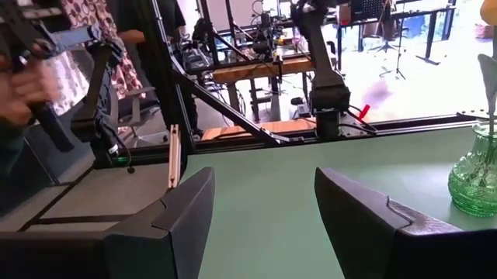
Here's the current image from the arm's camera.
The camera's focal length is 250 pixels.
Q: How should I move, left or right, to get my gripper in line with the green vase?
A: right
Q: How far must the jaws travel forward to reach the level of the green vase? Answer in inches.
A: 9in
